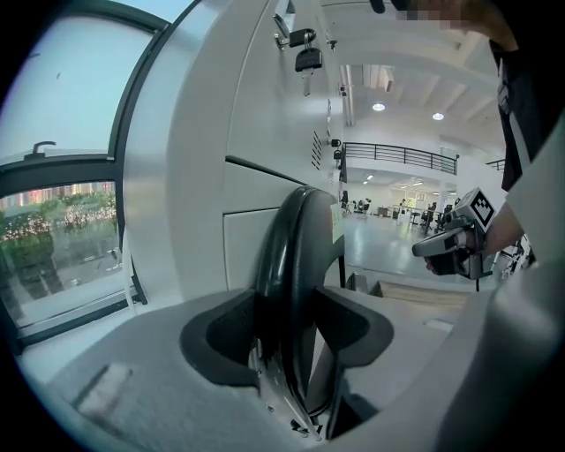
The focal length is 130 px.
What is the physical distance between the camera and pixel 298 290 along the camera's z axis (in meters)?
0.098

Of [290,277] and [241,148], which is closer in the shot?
[241,148]

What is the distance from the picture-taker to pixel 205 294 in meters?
0.068

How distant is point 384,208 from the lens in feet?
19.548

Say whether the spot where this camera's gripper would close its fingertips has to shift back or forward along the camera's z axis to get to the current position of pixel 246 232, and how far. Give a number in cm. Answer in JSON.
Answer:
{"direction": "back", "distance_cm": 2.2}

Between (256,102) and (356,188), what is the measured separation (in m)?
7.870

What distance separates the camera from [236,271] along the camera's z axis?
83 mm

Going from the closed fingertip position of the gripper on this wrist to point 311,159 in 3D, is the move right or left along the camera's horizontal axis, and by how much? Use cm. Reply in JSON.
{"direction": "right", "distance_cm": 3.4}

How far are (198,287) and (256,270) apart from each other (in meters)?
0.052

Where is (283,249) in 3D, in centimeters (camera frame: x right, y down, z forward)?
(-0.1, 2.2, 10.4)

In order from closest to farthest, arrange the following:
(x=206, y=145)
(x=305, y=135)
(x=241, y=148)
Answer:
(x=206, y=145) → (x=241, y=148) → (x=305, y=135)

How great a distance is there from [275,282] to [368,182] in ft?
25.789

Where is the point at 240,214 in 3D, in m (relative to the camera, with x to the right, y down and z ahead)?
(-0.027, -0.005, 0.080)

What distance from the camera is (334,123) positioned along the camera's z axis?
0.395 metres

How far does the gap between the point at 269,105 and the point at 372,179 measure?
25.602 ft

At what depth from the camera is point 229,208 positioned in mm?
71

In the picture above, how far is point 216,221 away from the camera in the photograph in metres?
0.064

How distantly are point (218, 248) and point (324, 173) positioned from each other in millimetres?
314

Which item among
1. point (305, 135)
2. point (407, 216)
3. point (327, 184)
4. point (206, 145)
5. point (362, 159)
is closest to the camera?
point (206, 145)

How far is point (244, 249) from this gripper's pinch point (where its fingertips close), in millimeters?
54

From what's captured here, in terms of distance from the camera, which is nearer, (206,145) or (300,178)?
(206,145)

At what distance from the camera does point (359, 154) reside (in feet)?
18.779

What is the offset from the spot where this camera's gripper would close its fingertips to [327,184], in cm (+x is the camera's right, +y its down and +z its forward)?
(12.5, -16.8, 28.5)

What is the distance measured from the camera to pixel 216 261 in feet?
0.221

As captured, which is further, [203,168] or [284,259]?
[284,259]

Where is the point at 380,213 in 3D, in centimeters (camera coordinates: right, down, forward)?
(502.9, -45.2, 620.4)
